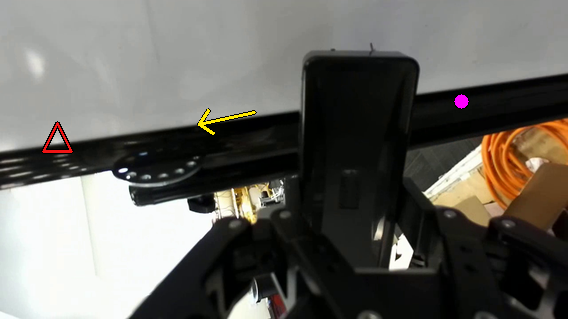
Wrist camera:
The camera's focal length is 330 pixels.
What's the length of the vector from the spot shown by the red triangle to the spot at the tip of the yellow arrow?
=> 89 mm
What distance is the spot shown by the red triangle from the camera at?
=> 209 mm
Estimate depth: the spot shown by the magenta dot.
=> 332 mm
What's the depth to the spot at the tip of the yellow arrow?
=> 240 mm
